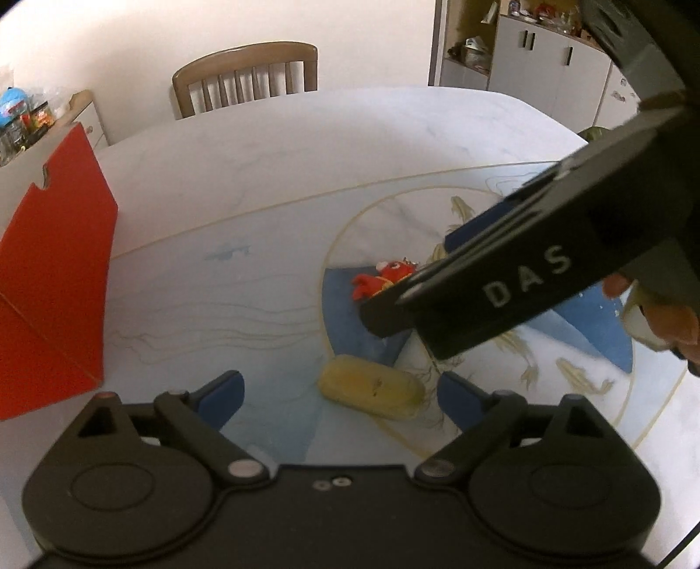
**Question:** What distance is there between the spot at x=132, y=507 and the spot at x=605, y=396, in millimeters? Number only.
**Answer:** 237

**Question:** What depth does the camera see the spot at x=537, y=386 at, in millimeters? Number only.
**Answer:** 162

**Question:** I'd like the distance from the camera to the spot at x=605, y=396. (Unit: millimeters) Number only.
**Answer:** 152

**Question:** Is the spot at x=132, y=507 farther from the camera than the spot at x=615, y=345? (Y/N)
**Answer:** N

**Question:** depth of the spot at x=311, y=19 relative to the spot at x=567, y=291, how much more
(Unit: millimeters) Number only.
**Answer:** 728

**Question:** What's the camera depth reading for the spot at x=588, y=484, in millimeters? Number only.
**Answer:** 44

